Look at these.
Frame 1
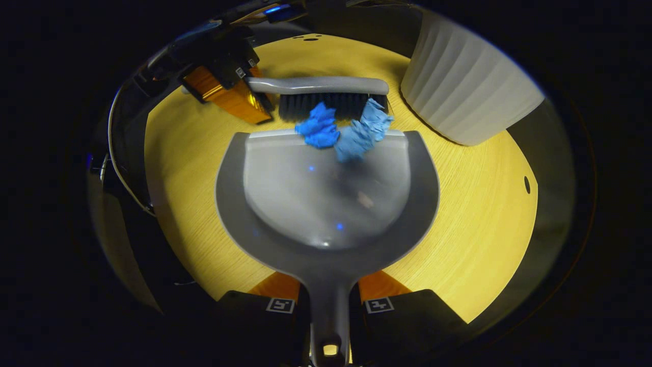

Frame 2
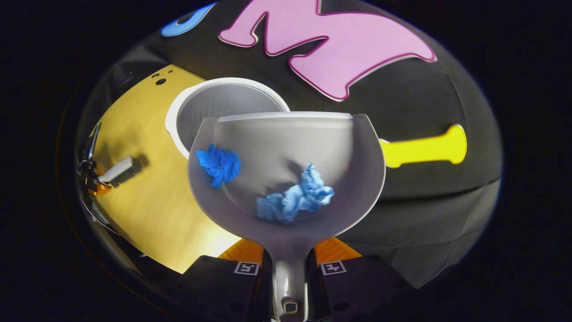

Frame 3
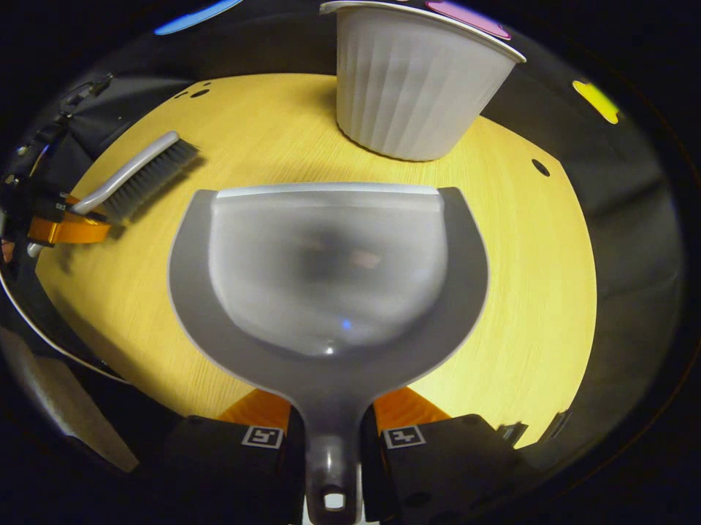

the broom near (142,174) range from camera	17.1 cm
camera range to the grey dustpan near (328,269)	16.1 cm
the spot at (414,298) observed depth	15.8 cm
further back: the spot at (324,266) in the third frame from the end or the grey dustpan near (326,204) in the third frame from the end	the grey dustpan near (326,204) in the third frame from the end
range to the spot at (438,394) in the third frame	18.1 cm
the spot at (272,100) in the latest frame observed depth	31.3 cm
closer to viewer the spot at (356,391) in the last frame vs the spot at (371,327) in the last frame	the spot at (356,391) in the last frame
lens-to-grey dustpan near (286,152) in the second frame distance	16.4 cm
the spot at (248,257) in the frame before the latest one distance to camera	7.9 cm
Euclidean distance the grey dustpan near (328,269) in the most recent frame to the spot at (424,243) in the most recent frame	7.5 cm
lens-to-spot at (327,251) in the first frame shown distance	13.7 cm
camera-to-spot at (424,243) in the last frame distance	16.9 cm
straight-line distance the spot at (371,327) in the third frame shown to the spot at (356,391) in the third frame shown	5.4 cm
